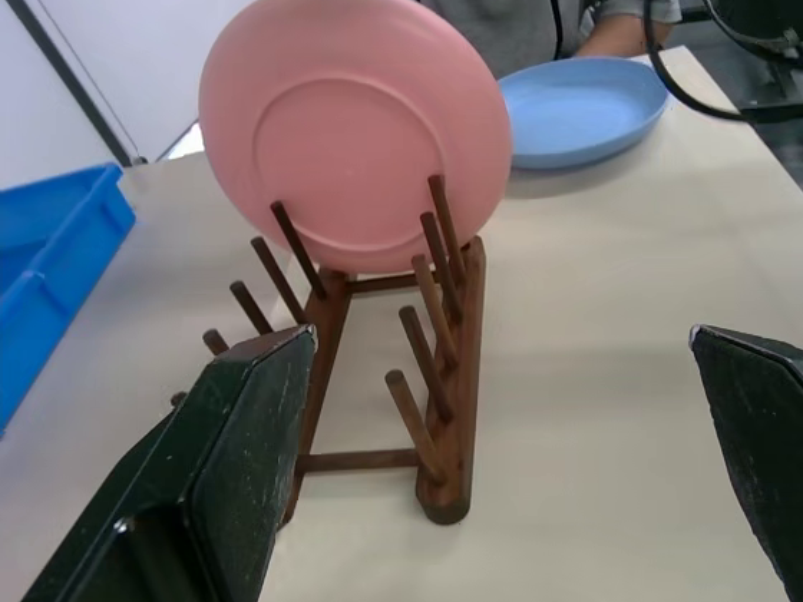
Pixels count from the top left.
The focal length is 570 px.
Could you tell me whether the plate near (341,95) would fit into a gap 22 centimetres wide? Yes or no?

yes

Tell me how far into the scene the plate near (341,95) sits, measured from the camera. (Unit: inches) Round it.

Roughly 12 inches from the viewpoint.

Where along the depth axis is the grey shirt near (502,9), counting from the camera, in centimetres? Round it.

About 79 centimetres from the camera.

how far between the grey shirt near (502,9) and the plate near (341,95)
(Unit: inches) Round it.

Straight line: 24 inches.

